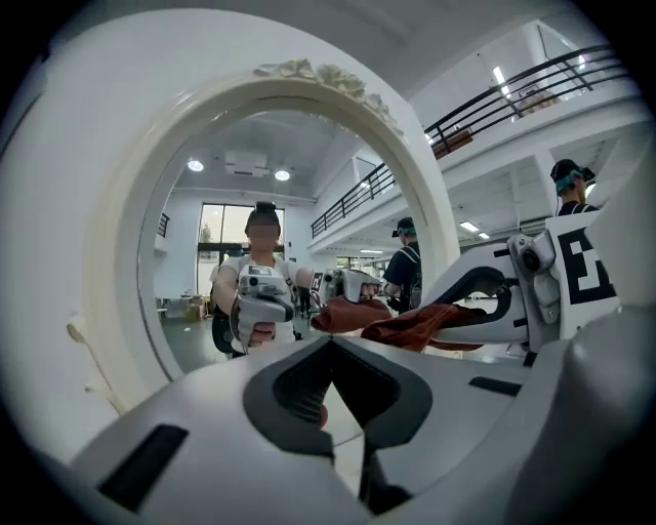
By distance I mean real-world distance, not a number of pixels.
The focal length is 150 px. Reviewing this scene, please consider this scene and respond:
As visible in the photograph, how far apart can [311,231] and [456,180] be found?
6067mm

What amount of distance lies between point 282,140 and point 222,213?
152.67 inches

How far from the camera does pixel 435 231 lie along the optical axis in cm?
28.3

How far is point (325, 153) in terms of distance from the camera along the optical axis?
15.138ft

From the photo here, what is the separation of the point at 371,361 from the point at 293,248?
7.046m

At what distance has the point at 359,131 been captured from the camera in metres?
0.267

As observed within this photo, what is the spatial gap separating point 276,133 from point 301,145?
2.871 ft

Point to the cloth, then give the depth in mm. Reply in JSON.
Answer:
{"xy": [417, 326], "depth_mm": 112}

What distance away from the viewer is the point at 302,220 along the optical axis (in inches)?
276.91

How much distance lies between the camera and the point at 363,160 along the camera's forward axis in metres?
4.448

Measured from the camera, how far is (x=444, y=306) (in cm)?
12.3

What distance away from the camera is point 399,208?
2.751 metres

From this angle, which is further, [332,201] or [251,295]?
[332,201]

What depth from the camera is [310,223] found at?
7129mm

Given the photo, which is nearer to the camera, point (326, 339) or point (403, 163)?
point (326, 339)

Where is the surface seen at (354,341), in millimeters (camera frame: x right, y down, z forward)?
(17, 55, 96)

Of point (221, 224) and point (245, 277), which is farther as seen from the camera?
point (221, 224)

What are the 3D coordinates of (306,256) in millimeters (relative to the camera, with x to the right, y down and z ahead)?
(-1014, -163, 7038)
